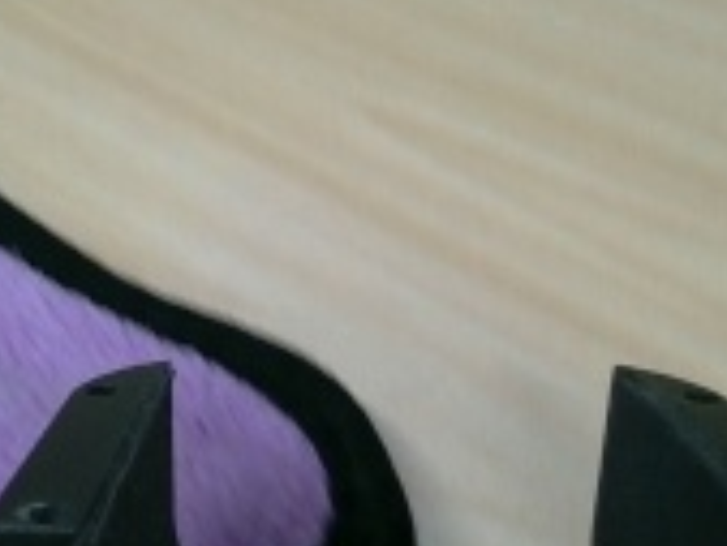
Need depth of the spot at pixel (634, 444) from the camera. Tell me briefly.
Roughly 9.0 cm.
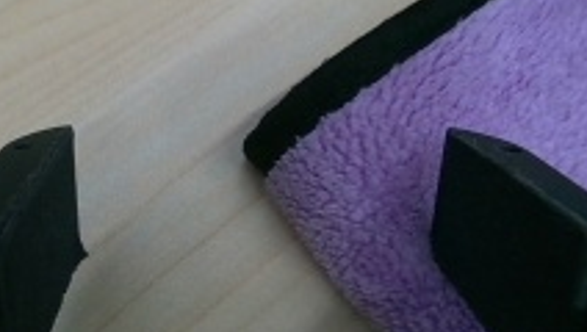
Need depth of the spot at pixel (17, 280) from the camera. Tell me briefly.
Roughly 6.9 cm.
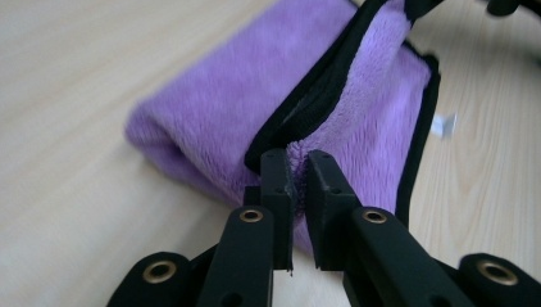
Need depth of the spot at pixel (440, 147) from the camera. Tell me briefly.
Roughly 20.8 cm.
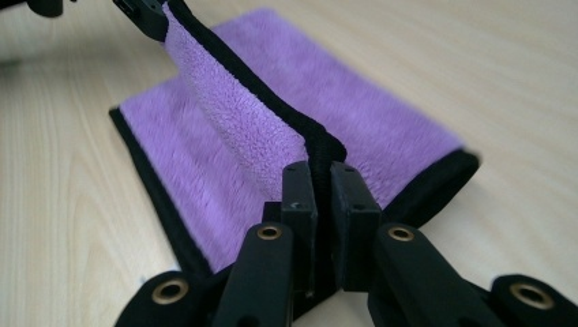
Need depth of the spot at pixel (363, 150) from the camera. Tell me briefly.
Roughly 16.4 cm.
